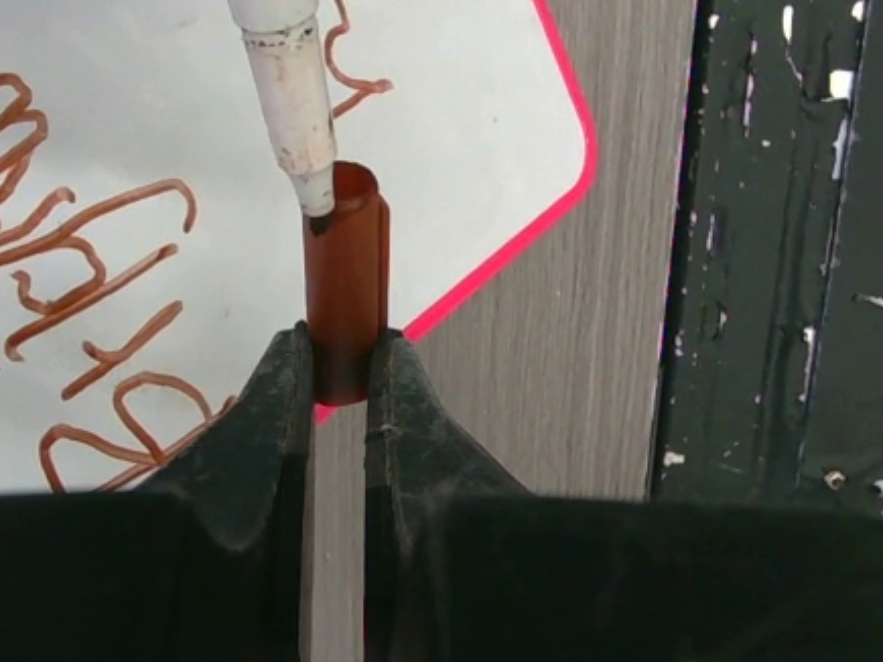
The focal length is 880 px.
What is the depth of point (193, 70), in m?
0.241
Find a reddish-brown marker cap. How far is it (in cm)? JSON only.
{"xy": [346, 283], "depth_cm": 12.6}
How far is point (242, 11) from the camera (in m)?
0.093
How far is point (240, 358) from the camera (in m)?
0.243
